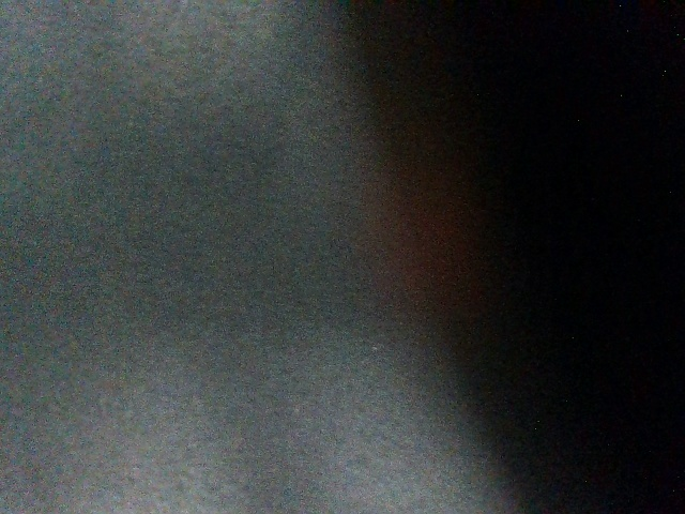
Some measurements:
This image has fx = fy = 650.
Now find how far the spot at (392, 195) is from the spot at (377, 323). (Unit: inches)

Roughly 1.3in.

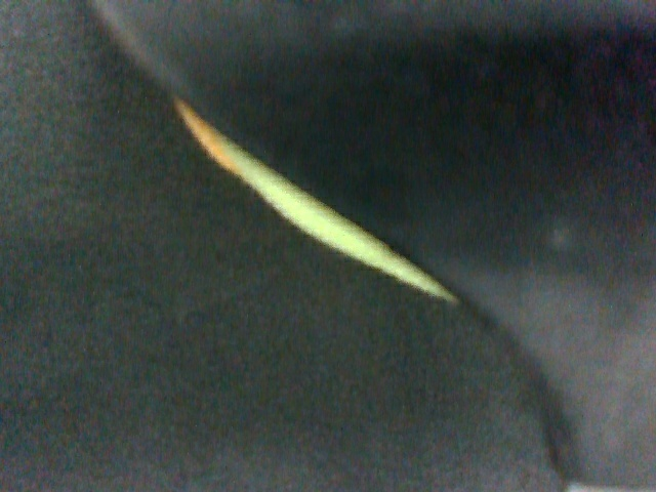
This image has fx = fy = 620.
Now find how far the spot at (59, 425) is from the spot at (40, 308). (Unit: inches)

Roughly 0.9in.

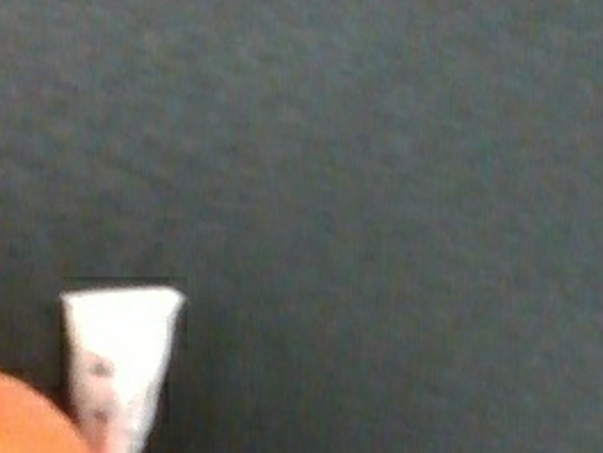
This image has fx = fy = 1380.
Now find how far the spot at (177, 440) is from the spot at (444, 367). (Unit: inches)

Roughly 1.7in.

